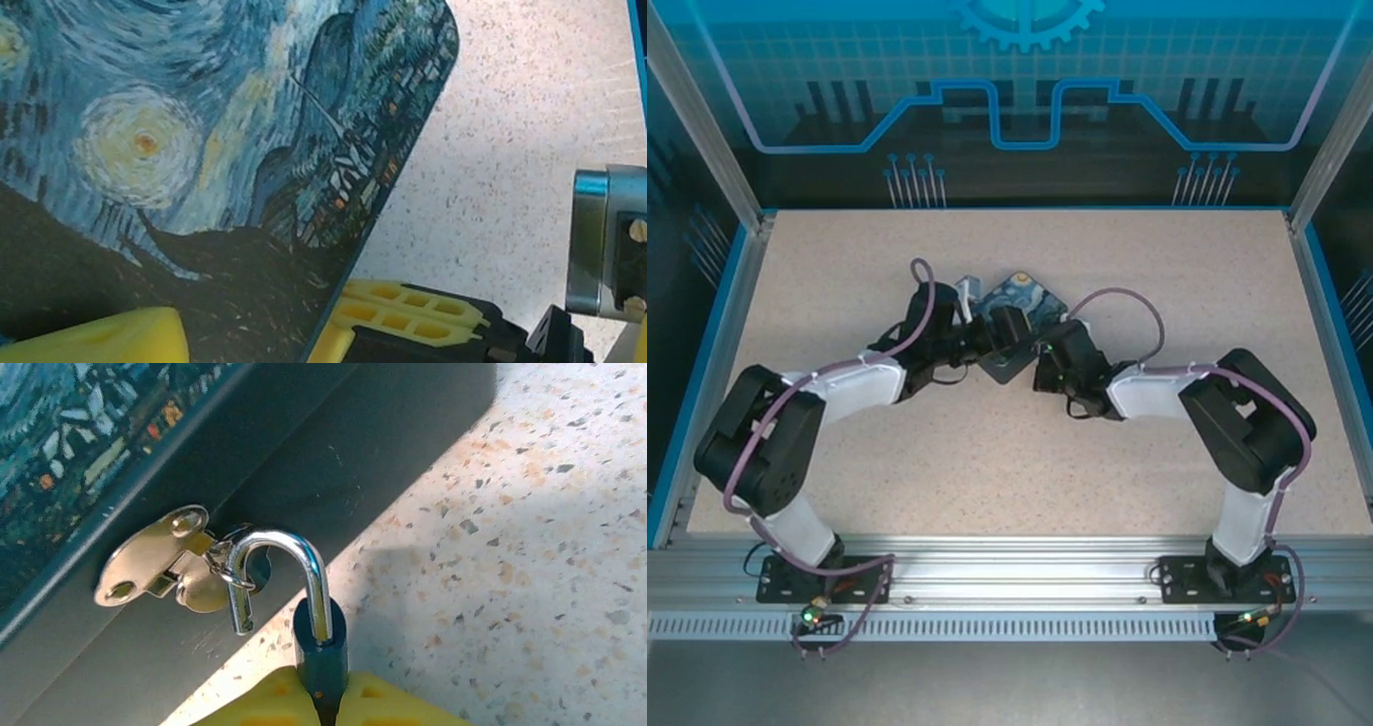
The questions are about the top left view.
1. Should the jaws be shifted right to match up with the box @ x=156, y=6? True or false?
false
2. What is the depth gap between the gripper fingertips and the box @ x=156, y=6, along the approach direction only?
approximately 1.6 in
